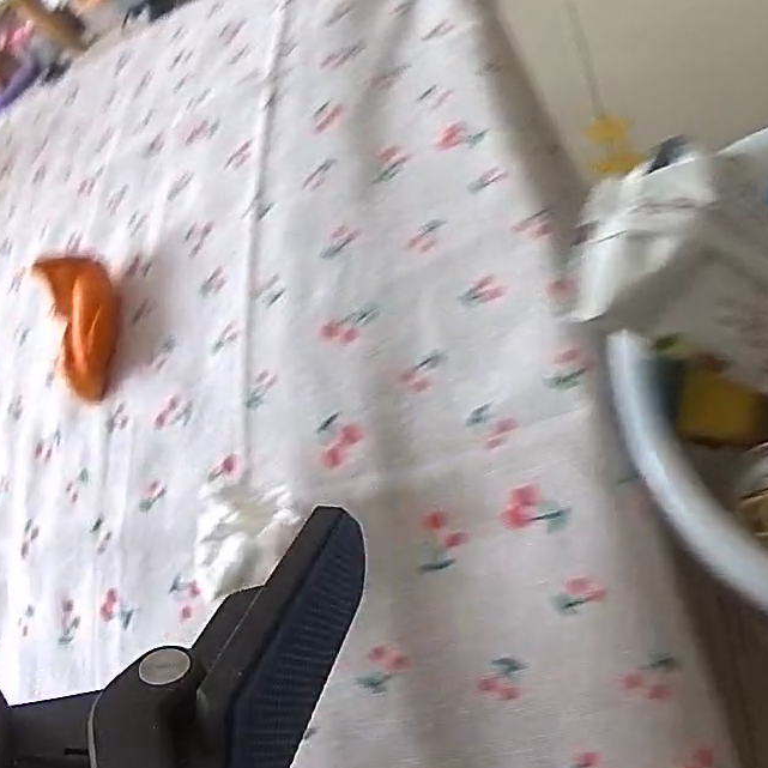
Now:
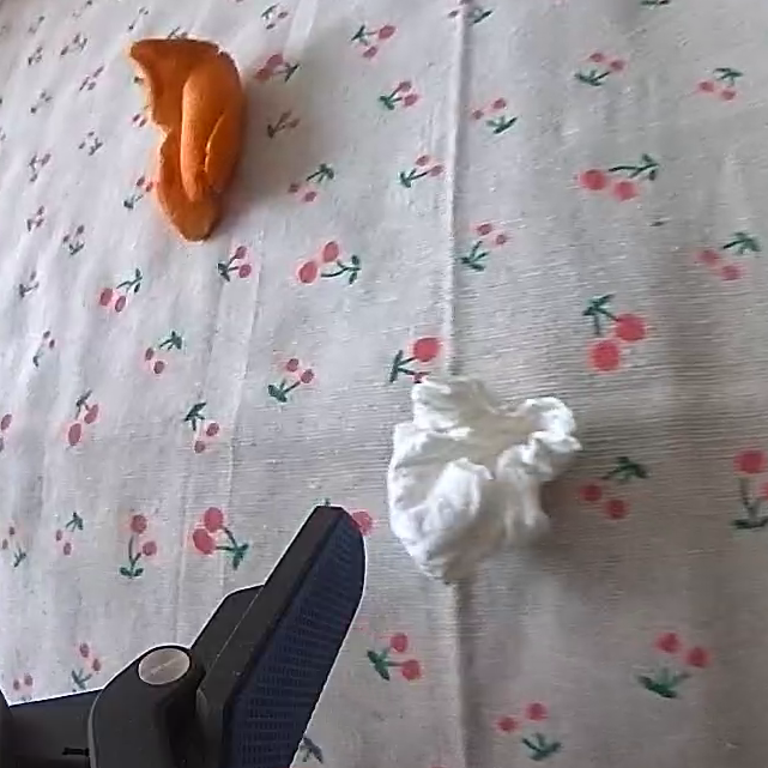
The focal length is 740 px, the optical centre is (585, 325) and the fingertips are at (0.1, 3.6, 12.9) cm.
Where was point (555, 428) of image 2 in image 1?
[284, 509]
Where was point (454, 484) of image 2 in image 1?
[228, 551]
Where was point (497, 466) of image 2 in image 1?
[257, 538]
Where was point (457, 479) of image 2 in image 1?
[229, 548]
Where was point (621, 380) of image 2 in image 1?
[344, 473]
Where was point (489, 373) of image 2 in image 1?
[264, 476]
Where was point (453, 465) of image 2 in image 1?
[229, 539]
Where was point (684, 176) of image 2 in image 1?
[394, 315]
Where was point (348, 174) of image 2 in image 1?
[183, 345]
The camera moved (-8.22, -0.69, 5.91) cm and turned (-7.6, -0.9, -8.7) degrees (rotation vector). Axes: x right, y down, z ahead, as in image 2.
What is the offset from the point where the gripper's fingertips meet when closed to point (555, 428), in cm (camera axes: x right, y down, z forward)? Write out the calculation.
Match in image 1: (284, 509)
Lens distortion: too large to triangulate
Depth ~ 14.3 cm
Right of the camera = (x - centre x) * depth / focal length = (555 - 585) * 14.3 / 740 = -0.6 cm
Down from the camera = (y - centre y) * depth / focal length = (428 - 325) * 14.3 / 740 = 2.0 cm
Offset = (right, down, depth) - fingertips = (-0.6, 2.0, 14.3) - (0.1, 3.6, 12.9) = (-0.7, -1.6, 1.4) cm
Is that point where the fingertips would close? no
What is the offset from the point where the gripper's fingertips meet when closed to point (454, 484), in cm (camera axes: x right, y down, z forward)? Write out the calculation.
Match in image 1: (228, 551)
Lens distortion: too large to triangulate
Depth ~ 13.9 cm
Right of the camera = (x - centre x) * depth / focal length = (454 - 585) * 13.9 / 740 = -2.5 cm
Down from the camera = (y - centre y) * depth / focal length = (484 - 325) * 13.9 / 740 = 3.0 cm
Offset = (right, down, depth) - fingertips = (-2.5, 3.0, 13.9) - (0.1, 3.6, 12.9) = (-2.6, -0.6, 1.0) cm
Is that point where the fingertips would close? maybe
